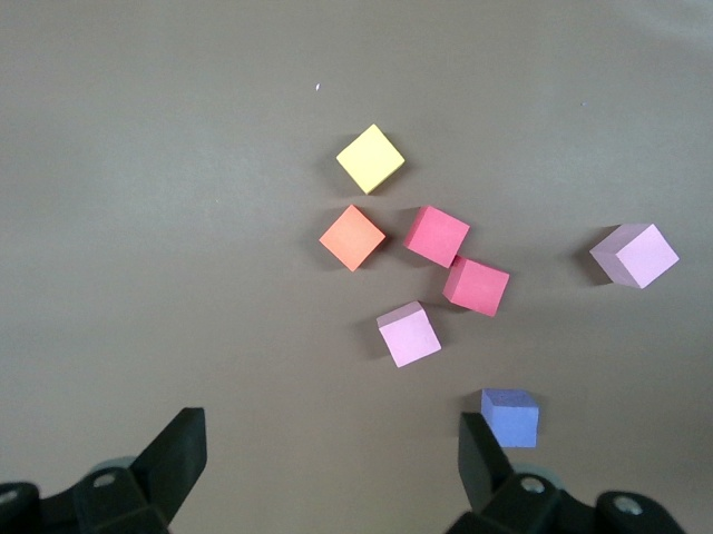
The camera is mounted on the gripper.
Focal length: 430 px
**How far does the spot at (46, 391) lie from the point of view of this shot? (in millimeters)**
635 mm.

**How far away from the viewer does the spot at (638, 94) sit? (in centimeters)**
58.1 cm.

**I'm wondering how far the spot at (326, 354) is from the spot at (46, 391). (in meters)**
0.422 m.

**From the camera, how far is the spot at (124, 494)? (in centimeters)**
9.9 cm.

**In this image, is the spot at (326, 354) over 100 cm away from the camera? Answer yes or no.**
No.

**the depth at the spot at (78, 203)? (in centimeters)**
60.0 cm.

